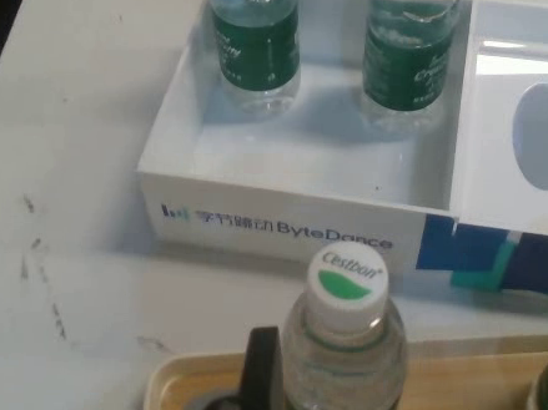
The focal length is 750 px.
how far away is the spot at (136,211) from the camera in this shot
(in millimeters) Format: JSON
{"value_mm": 546}
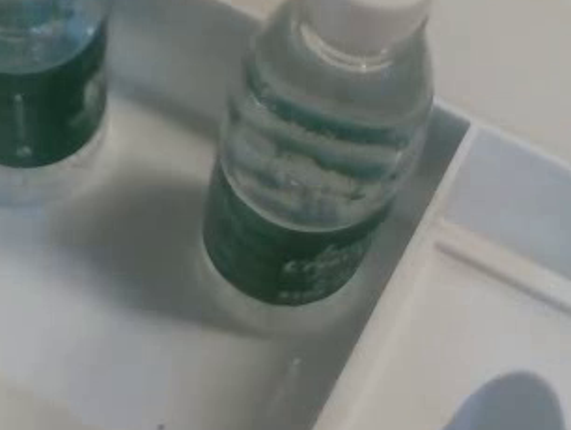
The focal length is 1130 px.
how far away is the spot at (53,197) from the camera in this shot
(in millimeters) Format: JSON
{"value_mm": 441}
